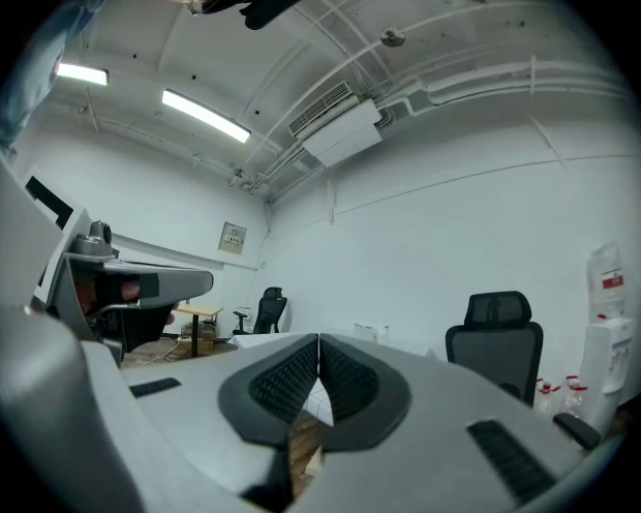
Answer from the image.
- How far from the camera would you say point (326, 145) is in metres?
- Roughly 1.54 meters.
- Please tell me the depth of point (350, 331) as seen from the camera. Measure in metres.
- Roughly 1.35 meters.
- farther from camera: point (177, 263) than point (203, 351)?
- Yes.
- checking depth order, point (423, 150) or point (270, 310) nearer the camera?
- Point (423, 150).
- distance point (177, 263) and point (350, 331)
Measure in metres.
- Roughly 2.70 meters.
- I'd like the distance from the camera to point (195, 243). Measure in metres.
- Roughly 2.16 meters.
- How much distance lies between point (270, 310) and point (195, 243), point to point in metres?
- Roughly 1.70 meters.
